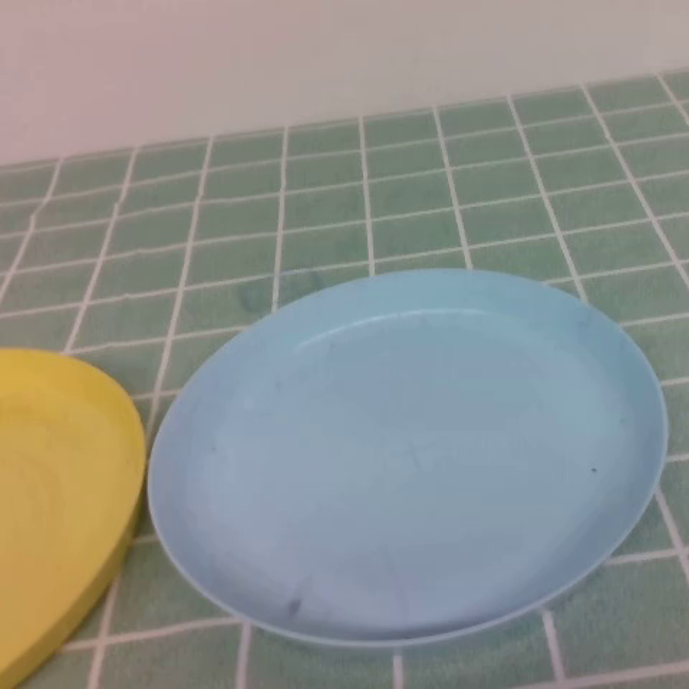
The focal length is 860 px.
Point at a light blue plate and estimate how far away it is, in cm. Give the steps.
Pixel: (408, 451)
Edges: (149, 500), (666, 414)
Span in pixels = √((666 − 149)² + (500 − 414)²) = 524 px
True span ≈ 19.0 cm
Distance = focal length × true span ÷ span in pixels = 860 × 19.0 ÷ 524 = 31.2 cm
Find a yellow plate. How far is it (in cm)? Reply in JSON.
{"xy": [56, 504], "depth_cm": 33.1}
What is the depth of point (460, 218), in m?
0.448
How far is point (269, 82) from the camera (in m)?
0.514
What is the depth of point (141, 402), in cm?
36.9
